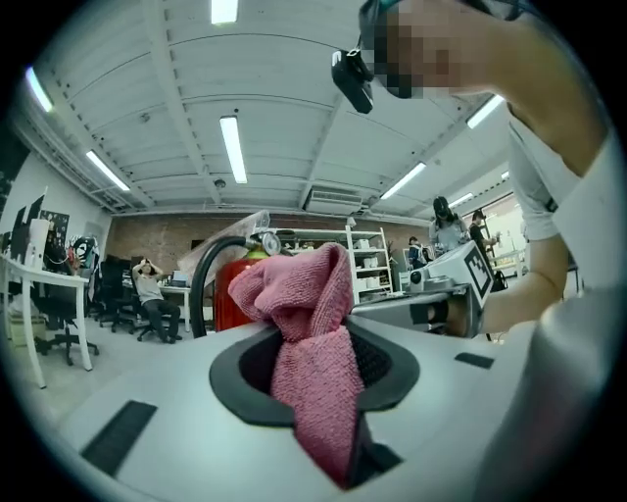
the point at (223, 196) depth (from camera): 3.3 meters
the point at (327, 216) depth (from camera): 4.0 meters
the point at (319, 205) depth (from camera): 3.6 meters
the point at (313, 141) depth (from camera): 2.1 meters
the point at (389, 276) depth (from camera): 3.3 meters
the point at (262, 193) depth (from camera): 3.4 meters
the point at (199, 146) depth from viewpoint: 1.8 meters
